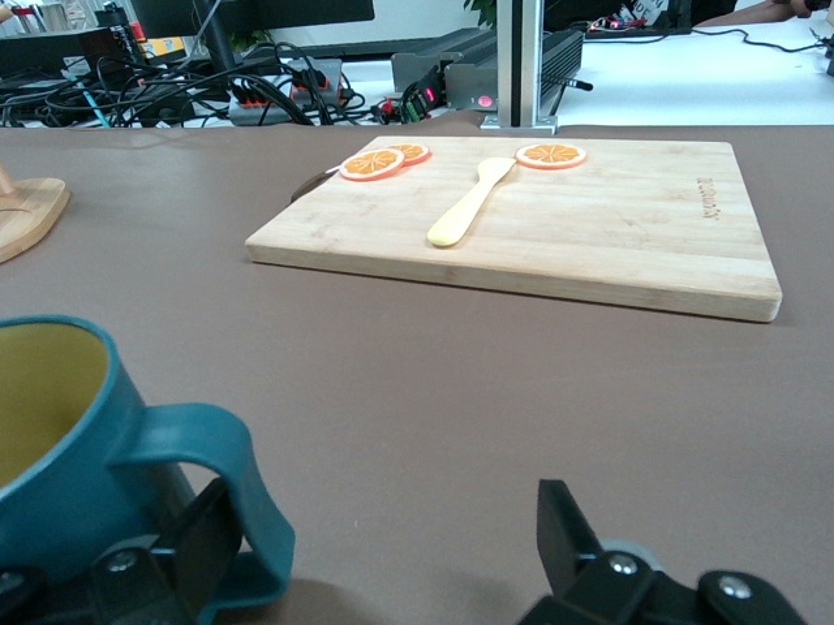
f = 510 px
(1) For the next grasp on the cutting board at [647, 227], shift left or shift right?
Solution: right
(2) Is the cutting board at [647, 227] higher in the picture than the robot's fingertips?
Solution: yes
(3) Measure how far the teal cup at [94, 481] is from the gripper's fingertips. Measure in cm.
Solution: roughly 8.6 cm
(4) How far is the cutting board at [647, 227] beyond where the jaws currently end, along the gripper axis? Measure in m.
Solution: roughly 0.166 m
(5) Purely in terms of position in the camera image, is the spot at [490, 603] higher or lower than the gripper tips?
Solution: lower
